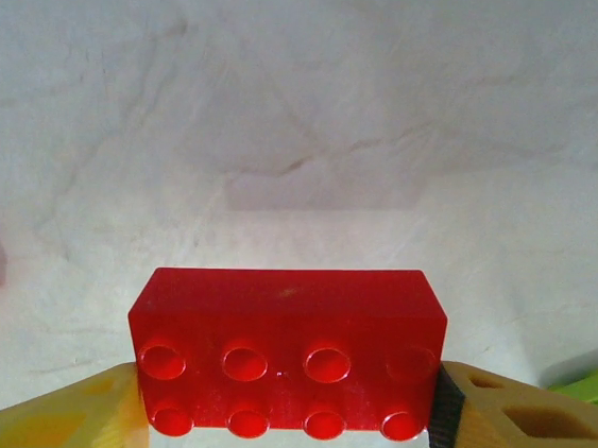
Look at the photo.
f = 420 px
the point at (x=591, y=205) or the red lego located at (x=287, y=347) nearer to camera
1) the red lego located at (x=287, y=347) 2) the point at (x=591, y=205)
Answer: 1
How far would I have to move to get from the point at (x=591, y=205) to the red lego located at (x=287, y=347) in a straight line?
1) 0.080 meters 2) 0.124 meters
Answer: 2
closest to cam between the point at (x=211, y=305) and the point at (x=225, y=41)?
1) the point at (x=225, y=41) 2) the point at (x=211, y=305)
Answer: 2
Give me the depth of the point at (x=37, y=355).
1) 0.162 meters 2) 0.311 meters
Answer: 1
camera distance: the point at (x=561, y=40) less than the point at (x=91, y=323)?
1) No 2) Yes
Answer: 2
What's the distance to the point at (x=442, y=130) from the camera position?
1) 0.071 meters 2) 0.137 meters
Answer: 2
